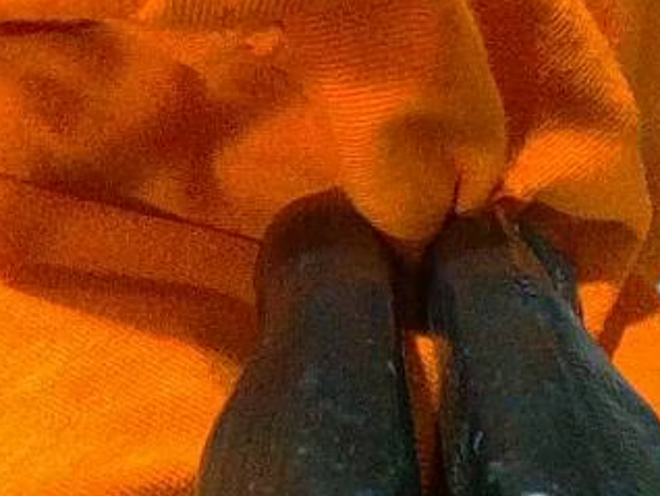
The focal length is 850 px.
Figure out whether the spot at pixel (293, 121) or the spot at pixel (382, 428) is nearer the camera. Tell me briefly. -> The spot at pixel (382, 428), I think.
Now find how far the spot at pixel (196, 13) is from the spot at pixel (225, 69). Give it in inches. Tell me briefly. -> That's roughly 0.9 inches.
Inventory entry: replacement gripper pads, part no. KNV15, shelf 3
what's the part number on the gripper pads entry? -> The part number is KNV15.
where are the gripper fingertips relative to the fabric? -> The fingertips are pressed up against a bunched fold of the orange fabric.
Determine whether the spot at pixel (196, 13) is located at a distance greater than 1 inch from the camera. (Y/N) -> Y
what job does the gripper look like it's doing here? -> Grasping or handling fabric
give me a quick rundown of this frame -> Two dark, scuffed gripper fingers come up from the bottom edge and meet a fold of ribbed orange fabric. The fabric is rumpled with shadowed creases, and the lower left is a brighter orange textured area. The whole image has a strong orange tint and looks grainy.
